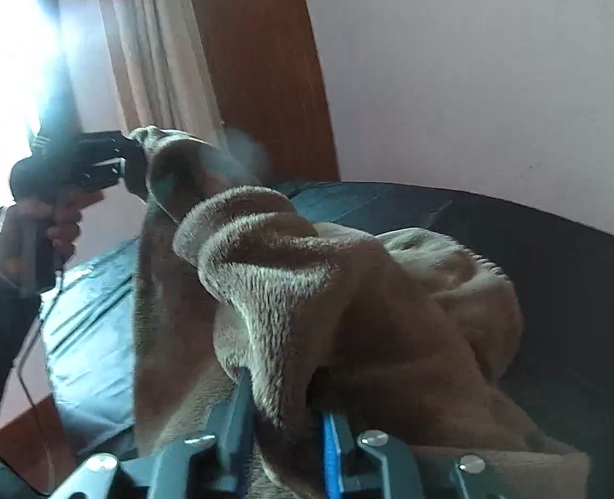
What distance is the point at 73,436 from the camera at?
0.228 m
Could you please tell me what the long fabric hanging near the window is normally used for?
Covering a window
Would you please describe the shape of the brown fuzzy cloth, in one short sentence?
It is bunched up into an irregular, folded heap.
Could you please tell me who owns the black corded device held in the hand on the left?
Can't tell from the photo
